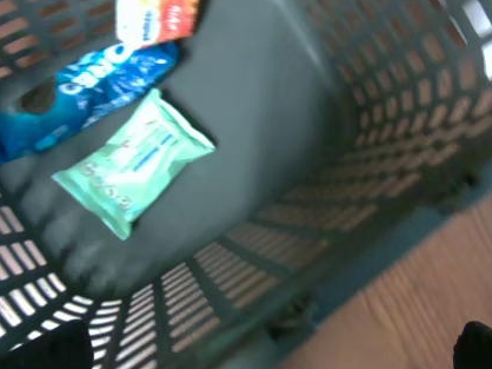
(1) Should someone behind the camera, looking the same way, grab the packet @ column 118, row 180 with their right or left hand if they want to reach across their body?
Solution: right
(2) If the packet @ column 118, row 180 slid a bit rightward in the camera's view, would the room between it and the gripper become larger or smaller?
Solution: smaller
